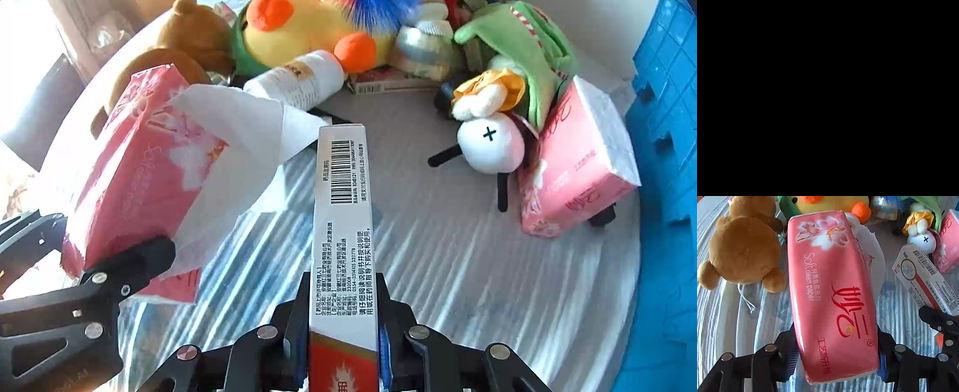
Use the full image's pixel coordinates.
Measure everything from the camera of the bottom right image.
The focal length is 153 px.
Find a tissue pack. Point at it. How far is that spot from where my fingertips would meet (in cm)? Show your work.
Where the fingertips would meet: pixel (832, 318), depth ≈ 13.1 cm
Tissue pack: pixel (834, 290), depth ≈ 8.7 cm
Ahead = object depth - fingertip depth = 8.7 - 13.1 = -4.4 cm
Right of the fingertips ≈ 0.1 cm
Down from the fingertips ≈ -2.8 cm
Total distance = √(ahead² + right² + down²) = √((-4.4)² + 0.1² + (-2.8)²) = 5.2 cm
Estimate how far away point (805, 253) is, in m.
0.10
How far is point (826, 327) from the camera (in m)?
0.08
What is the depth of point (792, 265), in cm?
9.3
